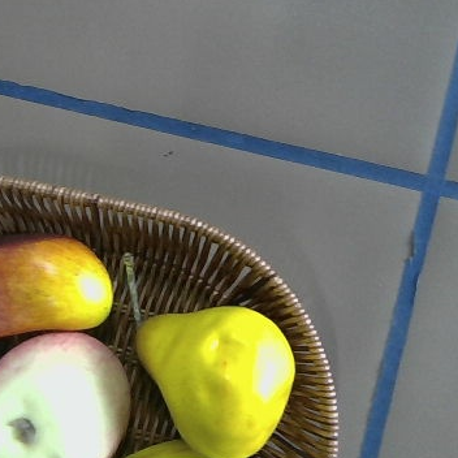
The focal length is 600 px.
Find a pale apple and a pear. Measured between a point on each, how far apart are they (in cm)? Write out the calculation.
Pale apple: pixel (52, 409), depth ≈ 29.6 cm
Pear: pixel (220, 362), depth ≈ 28.6 cm
Difference in the image plane ≈ 8.6 cm
Depth difference = 29.6 - 28.6 = 1.0 cm
Straight-line distance = sqrt(difference in the image plane^2 + depth difference^2) = sqrt(8.6^2 + 1.0^2) = 8.7 cm
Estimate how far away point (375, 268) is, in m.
0.36
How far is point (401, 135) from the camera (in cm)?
35.9
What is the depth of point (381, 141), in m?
0.36
